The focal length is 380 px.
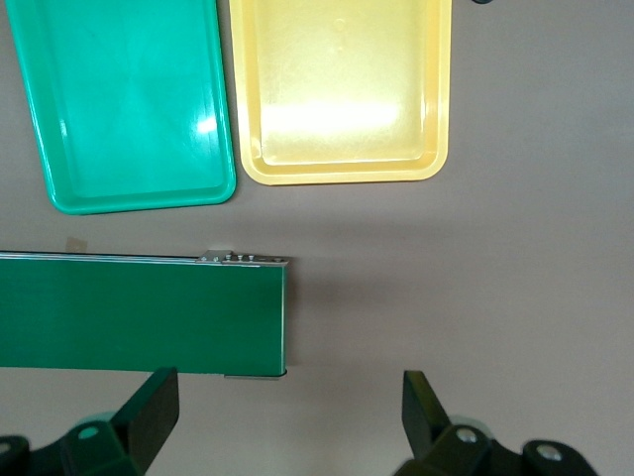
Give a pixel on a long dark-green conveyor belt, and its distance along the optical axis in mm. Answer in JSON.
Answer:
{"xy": [140, 313], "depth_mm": 486}

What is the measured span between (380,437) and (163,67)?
0.62m

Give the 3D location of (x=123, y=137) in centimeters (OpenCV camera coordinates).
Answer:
(-26.4, -13.7, 51.2)

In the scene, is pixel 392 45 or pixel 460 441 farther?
pixel 392 45

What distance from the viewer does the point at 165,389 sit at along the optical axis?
138 mm

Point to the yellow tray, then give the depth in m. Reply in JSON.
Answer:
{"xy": [343, 88], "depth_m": 0.499}

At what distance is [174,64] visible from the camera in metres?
0.49

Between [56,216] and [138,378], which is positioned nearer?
[56,216]

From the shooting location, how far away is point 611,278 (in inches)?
21.48

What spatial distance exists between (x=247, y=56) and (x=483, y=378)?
22.23 inches

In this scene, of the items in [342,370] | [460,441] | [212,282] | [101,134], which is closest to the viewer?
[460,441]

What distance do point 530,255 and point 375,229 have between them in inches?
8.80

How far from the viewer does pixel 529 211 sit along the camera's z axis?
528 mm

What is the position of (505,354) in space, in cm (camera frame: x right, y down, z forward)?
(27.9, 17.2, 57.0)

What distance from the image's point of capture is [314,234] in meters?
0.54

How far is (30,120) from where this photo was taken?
0.51 m

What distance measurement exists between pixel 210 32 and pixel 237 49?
1.67 inches

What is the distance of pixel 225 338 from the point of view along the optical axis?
49.3 centimetres

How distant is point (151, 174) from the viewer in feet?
1.71
